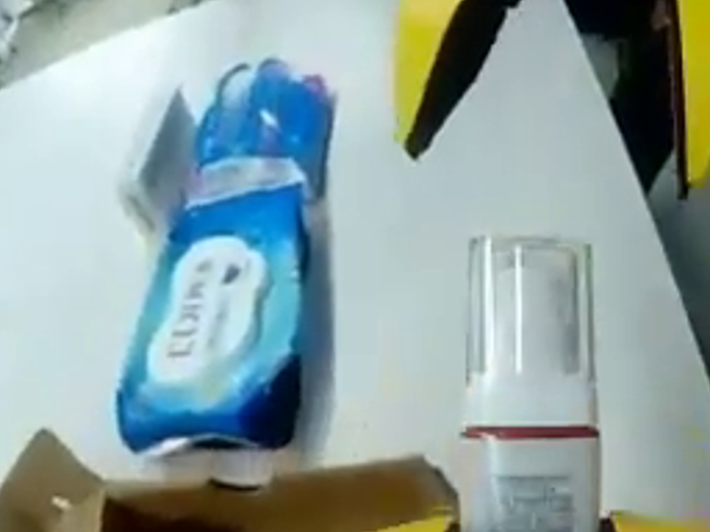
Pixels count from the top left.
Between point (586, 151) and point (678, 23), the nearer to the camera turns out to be point (678, 23).
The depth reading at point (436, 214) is 15 in.
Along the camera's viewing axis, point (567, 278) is 5 in out.
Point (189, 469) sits 13 in from the camera.
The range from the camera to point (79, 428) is 15 in.
